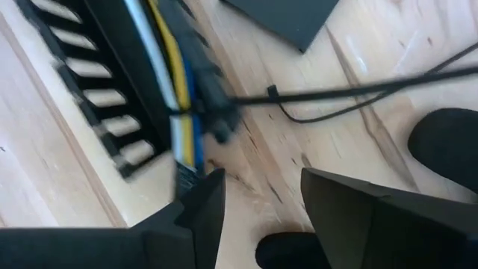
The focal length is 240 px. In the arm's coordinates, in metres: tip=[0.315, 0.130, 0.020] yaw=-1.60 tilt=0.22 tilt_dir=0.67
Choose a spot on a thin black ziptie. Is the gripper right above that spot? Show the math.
Thin black ziptie: pixel (337, 91)
Going straight down, the gripper lands at: (265, 162)
Offset right in the image ≈ 0.035 m
Offset up in the image ≈ 0.038 m
Image right, in the arm's axes = (cos(yaw), sin(yaw)) = (cos(-1.60), sin(-1.60)) = (-0.029, -1.000)
Image up, in the arm's axes = (-sin(yaw), cos(yaw)) = (1.000, -0.029)
Move = offset right × image right + offset up × image up = 0.035 × (-0.029, -1.000) + 0.038 × (1.000, -0.029) = (0.037, -0.036) m
Target = tip + move = (0.315, 0.130) + (0.037, -0.036) = (0.352, 0.094) m
Length of the move = √(0.037² + (-0.036)²) = 0.052 m
Lined up (within 0.02 m)? 0.052 ≥ 0.02, so no
